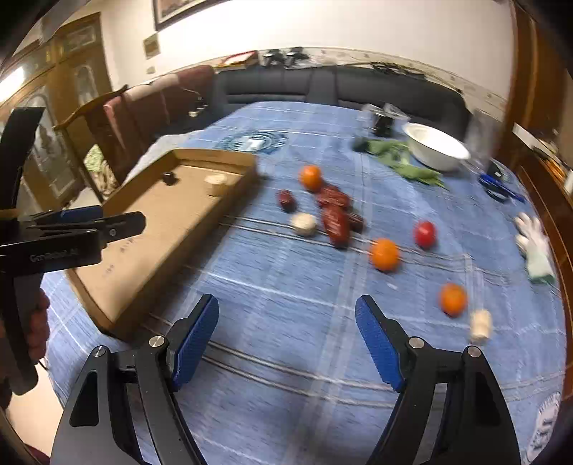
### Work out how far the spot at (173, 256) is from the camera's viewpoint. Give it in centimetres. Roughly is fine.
20 cm

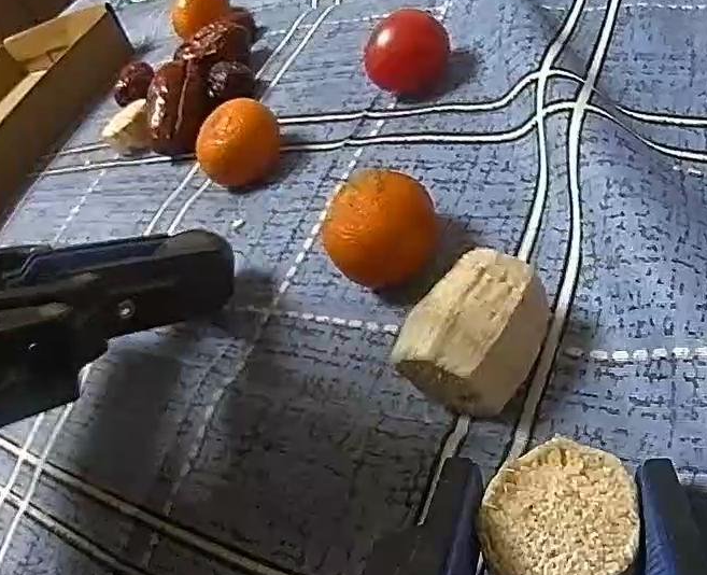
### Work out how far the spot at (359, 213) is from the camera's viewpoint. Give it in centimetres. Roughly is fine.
16 cm

